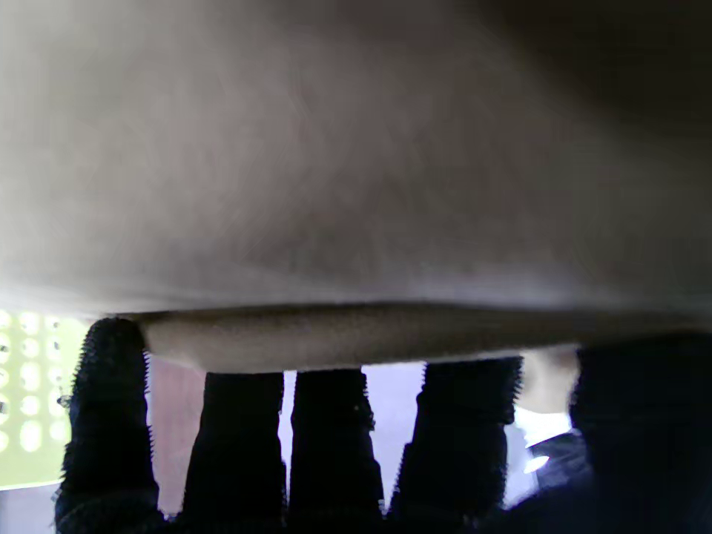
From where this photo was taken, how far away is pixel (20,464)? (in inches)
8.4 inches.
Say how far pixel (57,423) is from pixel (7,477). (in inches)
1.5 inches.
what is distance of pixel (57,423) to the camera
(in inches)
9.4 inches.
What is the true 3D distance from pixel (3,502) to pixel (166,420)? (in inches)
7.4 inches.
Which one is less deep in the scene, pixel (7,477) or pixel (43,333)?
Pixel (7,477).
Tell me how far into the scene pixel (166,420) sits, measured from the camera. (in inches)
21.3 inches.
